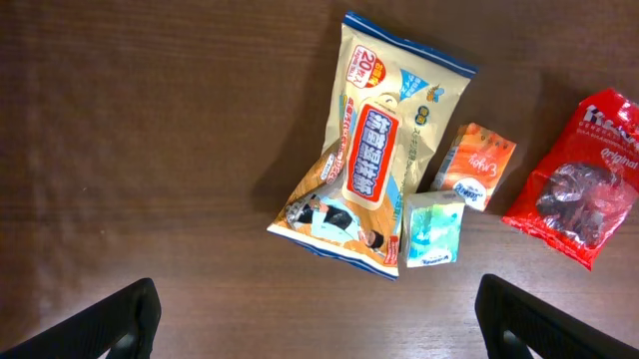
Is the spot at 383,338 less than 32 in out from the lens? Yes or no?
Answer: Yes.
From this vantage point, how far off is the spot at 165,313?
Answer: Close to 13 in.
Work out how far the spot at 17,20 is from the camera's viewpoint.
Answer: About 12 in from the camera.
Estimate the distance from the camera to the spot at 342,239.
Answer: About 12 in.
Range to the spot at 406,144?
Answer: Around 12 in.
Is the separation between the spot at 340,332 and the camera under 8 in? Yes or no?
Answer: No.
